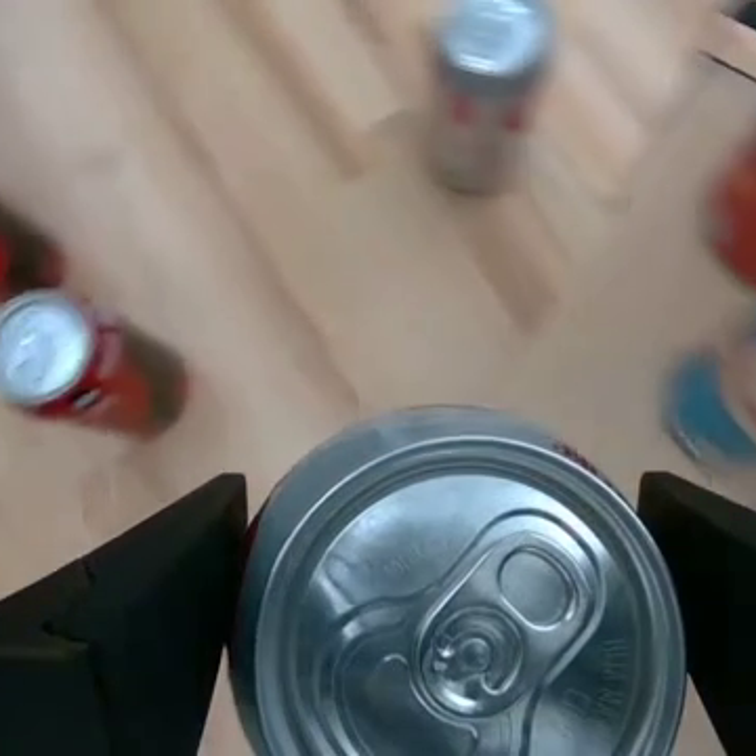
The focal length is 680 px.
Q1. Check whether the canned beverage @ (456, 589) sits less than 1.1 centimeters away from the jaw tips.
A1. No

